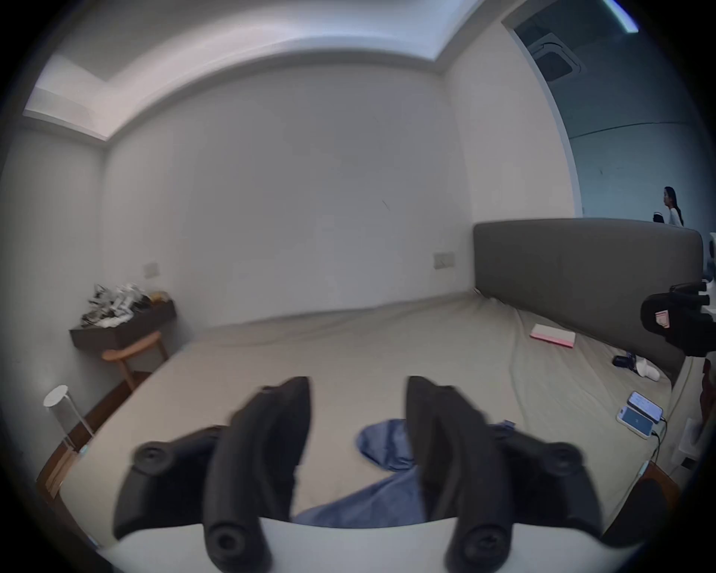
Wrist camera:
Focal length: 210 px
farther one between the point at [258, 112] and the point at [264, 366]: point at [258, 112]
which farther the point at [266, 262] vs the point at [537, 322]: point at [266, 262]
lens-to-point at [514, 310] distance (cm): 101.3
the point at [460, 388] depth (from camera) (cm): 54.2
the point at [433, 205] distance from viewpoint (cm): 133.3
